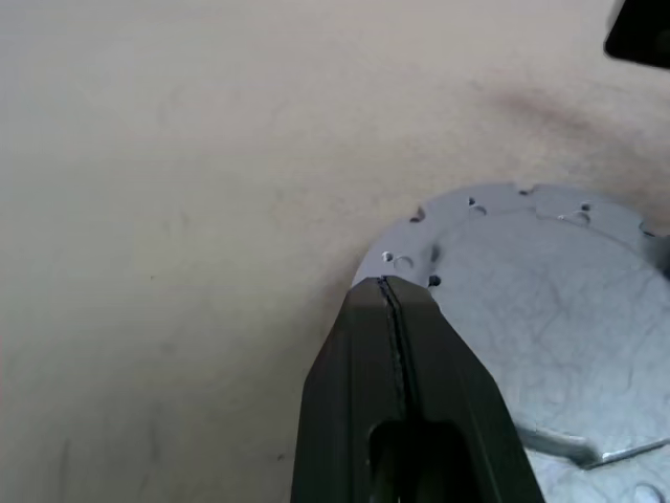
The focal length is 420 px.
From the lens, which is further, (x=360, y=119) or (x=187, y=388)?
(x=360, y=119)

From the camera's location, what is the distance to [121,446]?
0.111 m

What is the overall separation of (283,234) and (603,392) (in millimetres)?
111

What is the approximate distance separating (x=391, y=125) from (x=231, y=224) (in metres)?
0.096

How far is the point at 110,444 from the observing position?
4.39 inches

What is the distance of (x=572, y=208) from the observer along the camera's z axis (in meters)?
0.119

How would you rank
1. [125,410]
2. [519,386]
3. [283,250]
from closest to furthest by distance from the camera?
[519,386] < [125,410] < [283,250]

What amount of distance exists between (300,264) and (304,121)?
0.284 feet

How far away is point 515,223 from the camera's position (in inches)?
4.55

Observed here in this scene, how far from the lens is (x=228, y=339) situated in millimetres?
131

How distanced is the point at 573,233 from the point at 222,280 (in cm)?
11.1

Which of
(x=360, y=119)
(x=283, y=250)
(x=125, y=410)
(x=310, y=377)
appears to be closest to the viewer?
(x=310, y=377)

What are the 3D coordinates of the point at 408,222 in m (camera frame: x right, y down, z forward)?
(0.022, -0.010, 0.121)

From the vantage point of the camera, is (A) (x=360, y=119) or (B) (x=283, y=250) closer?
(B) (x=283, y=250)

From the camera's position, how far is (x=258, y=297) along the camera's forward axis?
0.460 feet

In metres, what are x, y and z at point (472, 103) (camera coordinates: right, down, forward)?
(0.074, -0.082, 0.218)

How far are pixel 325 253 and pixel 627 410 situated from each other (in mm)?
100

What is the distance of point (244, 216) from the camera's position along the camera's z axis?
0.162 meters

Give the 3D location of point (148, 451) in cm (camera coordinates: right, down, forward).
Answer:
(-5.1, 5.3, 11.1)

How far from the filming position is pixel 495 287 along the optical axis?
0.102m

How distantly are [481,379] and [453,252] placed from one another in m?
0.051

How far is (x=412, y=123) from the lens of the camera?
20.4 cm

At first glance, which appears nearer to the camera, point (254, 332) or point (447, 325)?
point (447, 325)
